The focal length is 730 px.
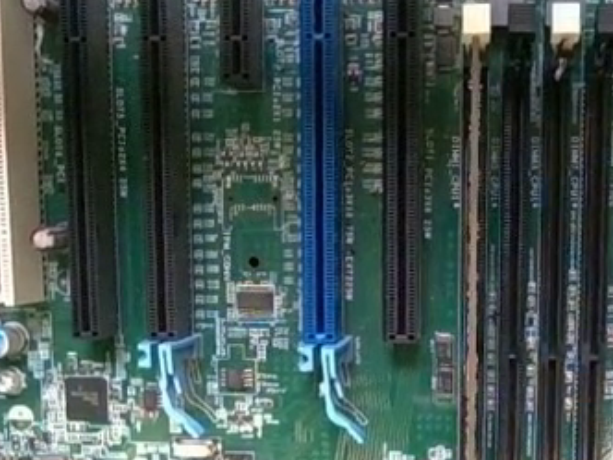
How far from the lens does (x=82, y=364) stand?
205mm

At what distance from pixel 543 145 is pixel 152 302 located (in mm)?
107

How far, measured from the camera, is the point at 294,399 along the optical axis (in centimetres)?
19.3

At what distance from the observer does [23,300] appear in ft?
0.641

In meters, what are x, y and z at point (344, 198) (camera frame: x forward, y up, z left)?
(0.191, 0.008, -0.010)

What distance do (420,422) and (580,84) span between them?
9.5cm

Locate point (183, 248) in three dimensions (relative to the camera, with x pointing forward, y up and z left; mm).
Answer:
(198, -5, 31)

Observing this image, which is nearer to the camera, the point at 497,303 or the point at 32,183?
the point at 497,303

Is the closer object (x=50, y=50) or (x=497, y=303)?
(x=497, y=303)

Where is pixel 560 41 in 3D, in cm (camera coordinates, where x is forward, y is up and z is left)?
(16.5, 4.3, -5.8)

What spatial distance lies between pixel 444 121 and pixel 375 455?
0.089 metres

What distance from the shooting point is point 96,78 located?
0.201 metres

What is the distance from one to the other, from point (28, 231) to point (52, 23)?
54mm

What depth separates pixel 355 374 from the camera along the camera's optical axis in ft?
0.623

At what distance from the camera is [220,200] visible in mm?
198

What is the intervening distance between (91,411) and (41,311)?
1.18 inches

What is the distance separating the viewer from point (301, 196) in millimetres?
190

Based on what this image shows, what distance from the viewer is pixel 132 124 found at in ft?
0.664

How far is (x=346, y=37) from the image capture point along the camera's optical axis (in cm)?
19.1

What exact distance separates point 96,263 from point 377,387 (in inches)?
3.12
